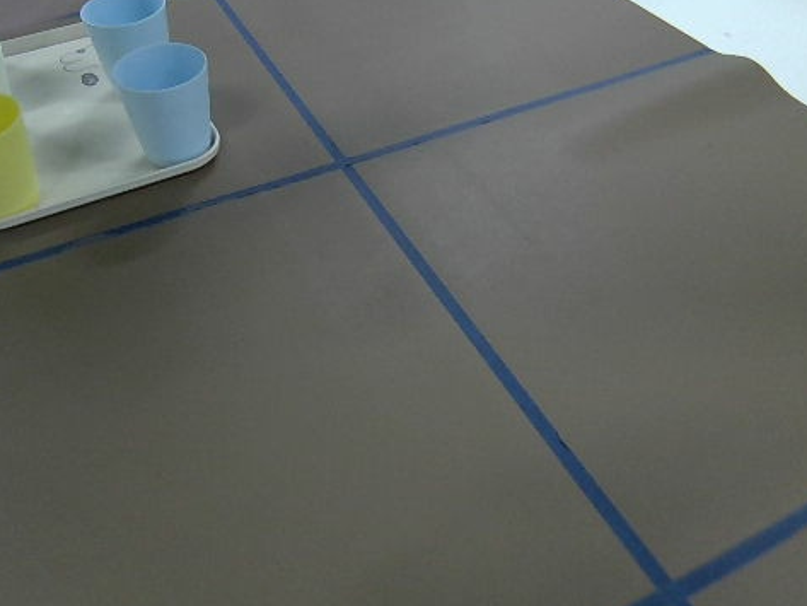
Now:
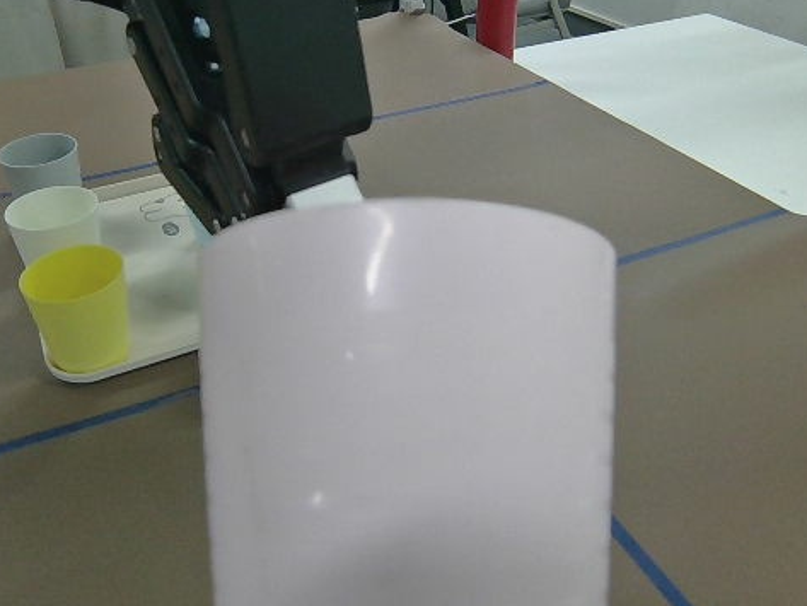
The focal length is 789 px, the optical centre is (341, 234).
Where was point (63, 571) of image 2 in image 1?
out of view
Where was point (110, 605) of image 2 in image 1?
[9, 428]
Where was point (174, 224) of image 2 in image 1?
[94, 74]
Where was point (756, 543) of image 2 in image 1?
[618, 363]
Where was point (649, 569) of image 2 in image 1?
[514, 387]
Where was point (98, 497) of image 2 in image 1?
[3, 334]
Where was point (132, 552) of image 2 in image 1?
[32, 382]
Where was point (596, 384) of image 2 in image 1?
moved
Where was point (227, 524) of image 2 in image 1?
moved
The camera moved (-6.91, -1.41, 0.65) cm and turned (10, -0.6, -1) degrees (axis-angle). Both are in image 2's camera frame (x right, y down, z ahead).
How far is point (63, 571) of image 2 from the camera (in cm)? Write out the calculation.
In image 1: out of view, so can't triangulate
Depth ≈ 47.3 cm
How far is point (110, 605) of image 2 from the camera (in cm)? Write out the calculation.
In image 1: (9, 428)
Lens distortion: small
Without the rotation = (9, 428) rotated by (-10, 0.6, 1) degrees = (-6, 575)
Disparity in x = -6 − 110 = -116 px
Pixels from centre = -6 − 341 = -347 px
Depth = (focal length × move right − pixels from centre × move ahead) / disparity = (789 × (-6.91) − (-347) × 0.65) / (-116) = (-5451.99 − (-225.55)) / (-116) = -5226.44 / (-116) = 45.1 cm
